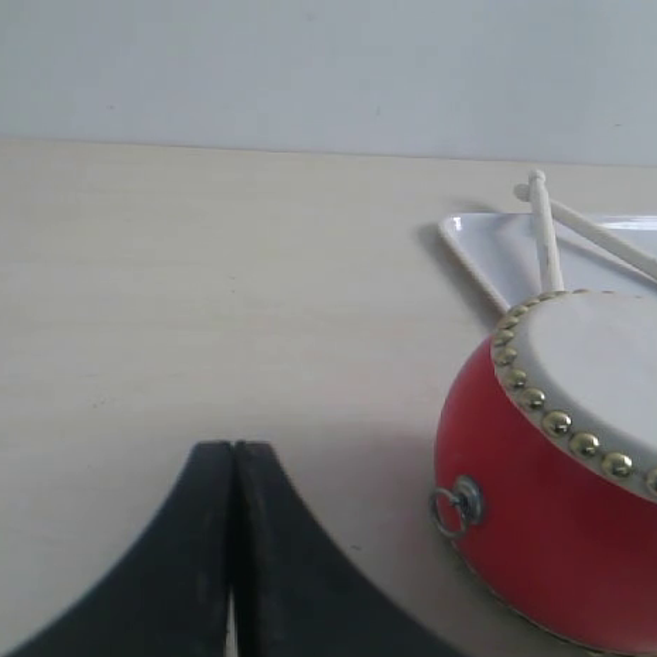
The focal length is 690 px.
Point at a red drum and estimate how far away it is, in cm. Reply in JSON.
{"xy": [560, 500], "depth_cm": 24.5}
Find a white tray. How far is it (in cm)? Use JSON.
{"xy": [493, 243], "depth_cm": 55.9}
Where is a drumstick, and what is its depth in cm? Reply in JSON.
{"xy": [640, 260], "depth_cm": 52.8}
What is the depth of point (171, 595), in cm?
7.2
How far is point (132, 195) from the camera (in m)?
0.575
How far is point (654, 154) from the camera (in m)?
0.724
